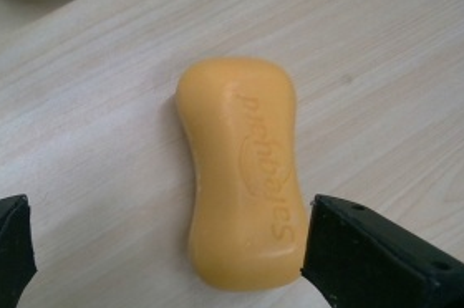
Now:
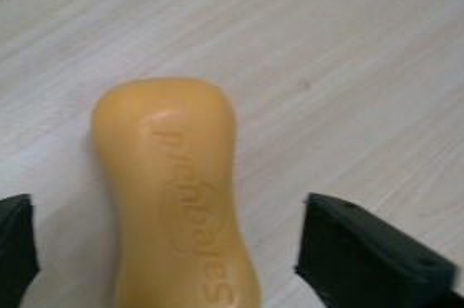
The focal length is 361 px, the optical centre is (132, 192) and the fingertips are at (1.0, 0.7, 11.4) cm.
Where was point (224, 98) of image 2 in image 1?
[288, 78]
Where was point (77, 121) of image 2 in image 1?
[157, 92]
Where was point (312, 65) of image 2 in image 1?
[354, 62]
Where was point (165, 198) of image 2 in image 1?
[243, 150]
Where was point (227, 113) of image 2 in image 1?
[292, 88]
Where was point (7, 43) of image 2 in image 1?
[104, 23]
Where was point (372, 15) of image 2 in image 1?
[406, 25]
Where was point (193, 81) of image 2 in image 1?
[264, 61]
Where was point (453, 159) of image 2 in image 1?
out of view
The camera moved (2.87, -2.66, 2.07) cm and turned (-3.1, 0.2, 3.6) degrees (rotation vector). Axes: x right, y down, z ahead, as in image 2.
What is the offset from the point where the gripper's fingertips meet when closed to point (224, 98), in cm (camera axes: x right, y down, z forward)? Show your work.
Same point in image 1: (288, 78)
Lens distortion: small
Corrected for the turn = (288, 78) rotated by (3.1, -0.2, -3.6) degrees = (281, 47)
Shift in x = 281 − 224 = 57 px
Pixels from centre = 281 − 132 = 149 px
Depth = (focal length × move right − pixels from centre × move ahead) ÷ shift = (361 × 2.87 − 149 × 2.07) ÷ 57 = (1036.07 − 308.43) ÷ 57 = 727.64 ÷ 57 = 12.8 cm
Right of the camera = (x − centre x) × depth ÷ focal length = (224 − 132) × 12.8 ÷ 361 = 3.3 cm
Down from the camera = (y − centre y) × depth ÷ focal length = (98 − 192) × 12.8 ÷ 361 = -3.3 cm
From the fingertips = (right, down, depth) − fingertips = (3.3, -3.3, 12.8) − (1.0, 0.7, 11.4) = (2.3, -4.0, 1.4) cm
Would closing now pinch that exact spot? no
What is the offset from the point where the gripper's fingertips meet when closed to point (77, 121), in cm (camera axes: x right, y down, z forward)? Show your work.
Same point in image 1: (157, 92)
Lens distortion: small
Corrected for the turn = (157, 92) rotated by (3.1, -0.2, -3.6) degrees = (149, 69)
Shift in x = 149 − 77 = 72 px
Pixels from centre = 149 − 132 = 17 px
Depth = (focal length × move right − pixels from centre × move ahead) ÷ shift = (361 × 2.87 − 17 × 2.07) ÷ 72 = (1036.07 − 35.19) ÷ 72 = 1000.88 ÷ 72 = 13.9 cm
Right of the camera = (x − centre x) × depth ÷ focal length = (77 − 132) × 13.9 ÷ 361 = -2.1 cm
Down from the camera = (y − centre y) × depth ÷ focal length = (121 − 192) × 13.9 ÷ 361 = -2.7 cm
From the fingertips = (right, down, depth) − fingertips = (-2.1, -2.7, 13.9) − (1.0, 0.7, 11.4) = (-3.1, -3.4, 2.5) cm
Would closing now pinch that exact spot? no
